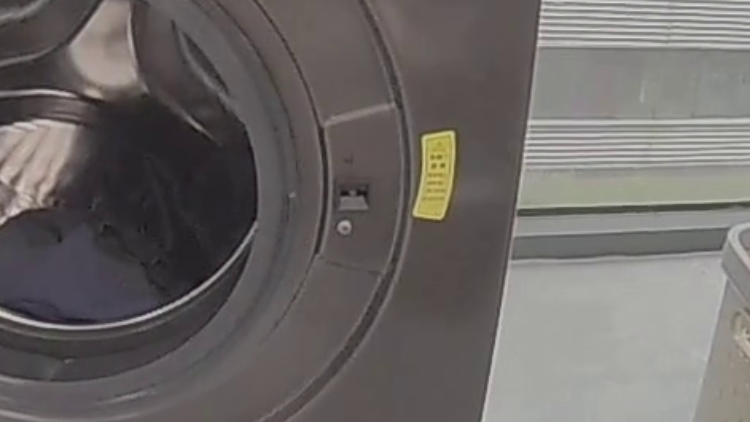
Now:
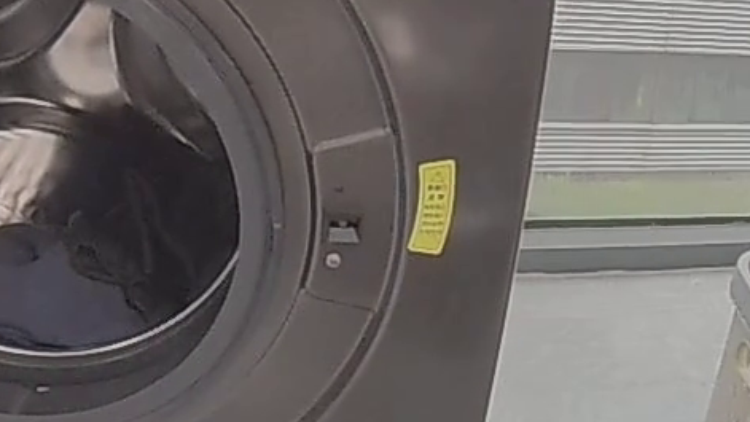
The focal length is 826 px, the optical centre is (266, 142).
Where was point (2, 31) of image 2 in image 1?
[24, 26]
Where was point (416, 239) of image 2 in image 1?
[420, 206]
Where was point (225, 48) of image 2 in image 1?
[241, 32]
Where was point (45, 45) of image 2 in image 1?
[66, 39]
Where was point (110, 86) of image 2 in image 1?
[128, 78]
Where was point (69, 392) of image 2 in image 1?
[96, 361]
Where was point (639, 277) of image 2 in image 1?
[639, 261]
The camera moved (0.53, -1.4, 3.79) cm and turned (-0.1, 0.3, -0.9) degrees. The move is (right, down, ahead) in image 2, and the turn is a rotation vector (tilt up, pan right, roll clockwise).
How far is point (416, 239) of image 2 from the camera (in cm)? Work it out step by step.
In image 1: (420, 206)
Lens distortion: small
Without the rotation = (420, 206) rotated by (0.1, -0.3, 0.9) degrees = (414, 207)
Parallax in y = 207 - 239 = -32 px
Pixels from centre = 207 - 142 = 65 px
Depth = (focal length * move down - pixels from centre * move ahead) / parallax = (826 * (-1.4) - 65 * 3.79) / (-32) = (-1156.4 - 246.35) / (-32) = -1402.75 / (-32) = 43.8 cm
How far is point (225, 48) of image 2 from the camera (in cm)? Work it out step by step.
In image 1: (241, 32)
Lens distortion: small
Without the rotation = (241, 32) rotated by (0.1, -0.3, 0.9) degrees = (238, 30)
Parallax in y = 30 - 48 = -18 px
Pixels from centre = 30 - 142 = -112 px
Depth = (focal length * move down - pixels from centre * move ahead) / parallax = (826 * (-1.4) - (-112) * 3.79) / (-18) = (-1156.4 - (-424.48)) / (-18) = -731.92 / (-18) = 40.7 cm
